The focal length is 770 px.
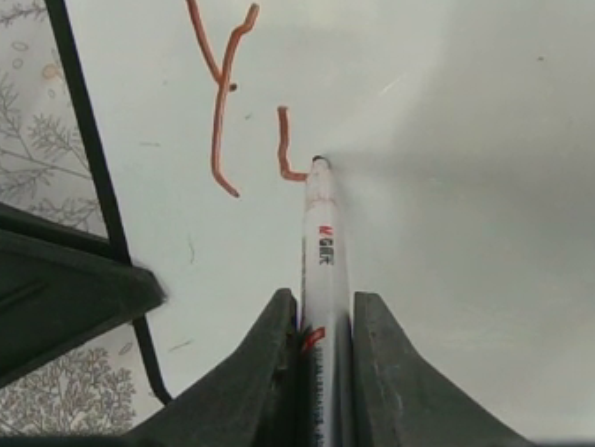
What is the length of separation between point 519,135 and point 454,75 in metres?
0.023

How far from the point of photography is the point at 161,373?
283 millimetres

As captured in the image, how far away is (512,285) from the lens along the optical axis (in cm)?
21.9

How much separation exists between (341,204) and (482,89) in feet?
0.171

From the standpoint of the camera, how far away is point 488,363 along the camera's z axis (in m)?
0.239

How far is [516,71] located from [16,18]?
13.35 inches

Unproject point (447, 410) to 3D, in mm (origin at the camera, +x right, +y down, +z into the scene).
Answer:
(18, 22, 88)

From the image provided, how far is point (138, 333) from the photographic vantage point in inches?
10.79

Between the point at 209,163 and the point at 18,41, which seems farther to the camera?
the point at 18,41

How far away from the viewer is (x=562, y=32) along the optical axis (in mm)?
175

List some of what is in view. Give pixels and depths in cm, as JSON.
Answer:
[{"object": "short hooked stroke", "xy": [285, 152], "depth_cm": 21.1}, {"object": "grey marker", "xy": [322, 244], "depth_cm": 16.5}]

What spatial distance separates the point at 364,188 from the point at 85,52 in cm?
8.5

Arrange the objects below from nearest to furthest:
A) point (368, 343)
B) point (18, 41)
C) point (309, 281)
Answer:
1. point (368, 343)
2. point (309, 281)
3. point (18, 41)

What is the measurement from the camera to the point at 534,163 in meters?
0.196

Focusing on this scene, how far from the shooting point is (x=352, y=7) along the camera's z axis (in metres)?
0.183

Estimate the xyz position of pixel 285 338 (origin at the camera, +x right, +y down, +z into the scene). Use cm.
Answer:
(-0.2, 1.7, 11.7)

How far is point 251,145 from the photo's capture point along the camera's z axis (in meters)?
0.213

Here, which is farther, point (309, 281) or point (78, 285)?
point (78, 285)
